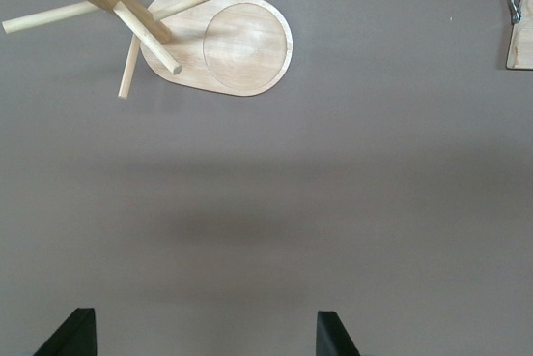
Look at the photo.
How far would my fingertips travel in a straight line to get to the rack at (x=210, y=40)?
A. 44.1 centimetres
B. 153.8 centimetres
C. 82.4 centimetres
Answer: A
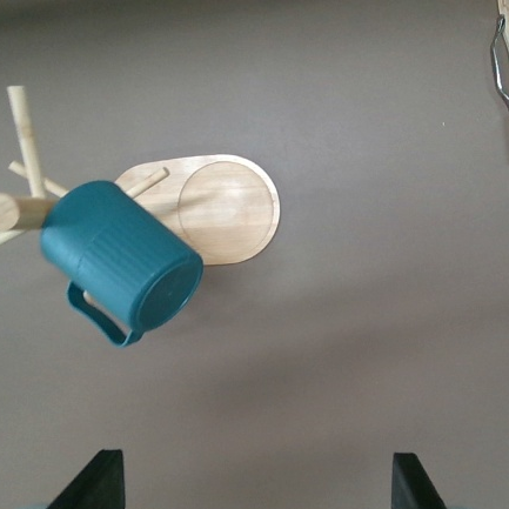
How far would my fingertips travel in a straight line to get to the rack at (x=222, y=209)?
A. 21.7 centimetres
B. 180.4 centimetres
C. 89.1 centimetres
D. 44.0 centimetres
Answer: D
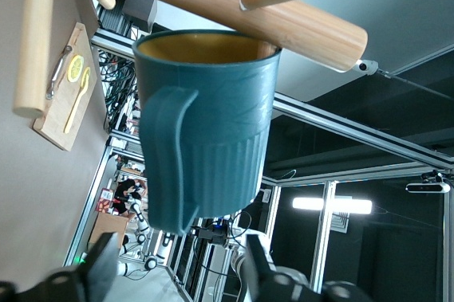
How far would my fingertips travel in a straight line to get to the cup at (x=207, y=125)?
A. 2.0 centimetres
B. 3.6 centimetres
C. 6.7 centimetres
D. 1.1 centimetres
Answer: C
